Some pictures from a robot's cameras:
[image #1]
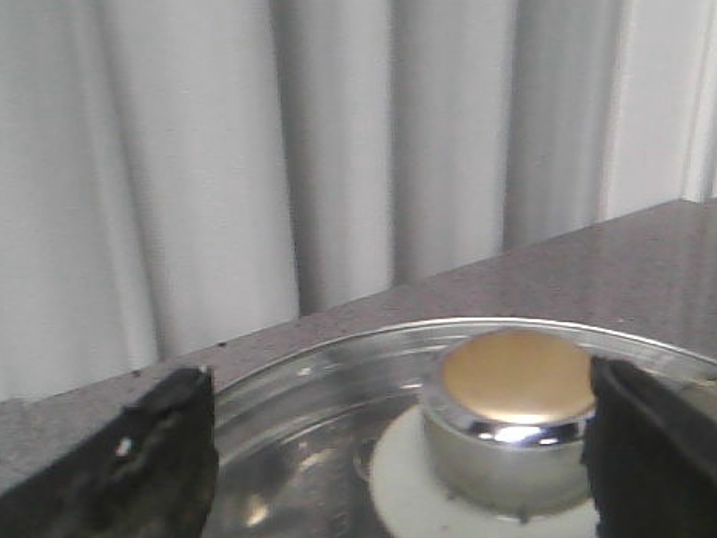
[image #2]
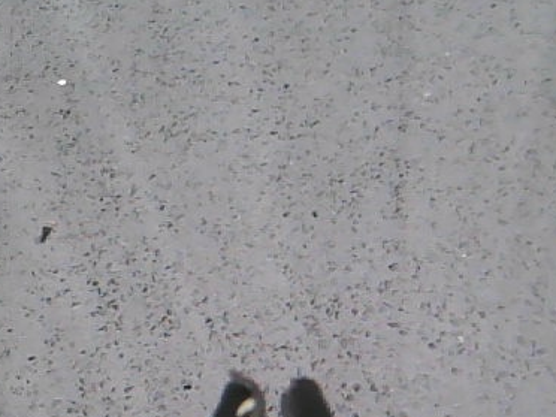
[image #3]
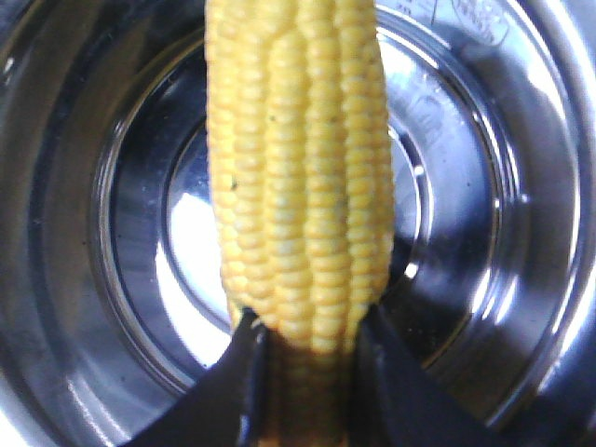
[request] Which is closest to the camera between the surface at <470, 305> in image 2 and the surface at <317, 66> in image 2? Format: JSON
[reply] {"value": "surface at <470, 305> in image 2"}
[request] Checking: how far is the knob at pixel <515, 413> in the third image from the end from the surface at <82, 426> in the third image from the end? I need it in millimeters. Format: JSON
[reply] {"value_mm": 392}
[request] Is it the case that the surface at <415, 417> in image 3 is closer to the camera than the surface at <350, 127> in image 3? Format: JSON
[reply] {"value": true}
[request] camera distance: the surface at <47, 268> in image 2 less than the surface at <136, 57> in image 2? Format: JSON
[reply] {"value": true}
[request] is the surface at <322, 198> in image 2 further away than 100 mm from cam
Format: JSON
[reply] {"value": true}
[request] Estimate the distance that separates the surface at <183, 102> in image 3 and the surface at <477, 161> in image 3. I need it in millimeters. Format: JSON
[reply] {"value_mm": 124}
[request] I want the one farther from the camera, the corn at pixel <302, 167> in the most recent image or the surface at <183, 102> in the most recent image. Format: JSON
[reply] {"value": "surface at <183, 102> in the most recent image"}
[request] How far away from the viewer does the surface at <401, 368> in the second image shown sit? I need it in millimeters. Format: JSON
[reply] {"value_mm": 239}
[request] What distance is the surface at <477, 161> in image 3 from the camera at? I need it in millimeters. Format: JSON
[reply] {"value_mm": 168}
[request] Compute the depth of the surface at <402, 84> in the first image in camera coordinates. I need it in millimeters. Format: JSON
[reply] {"value_mm": 648}
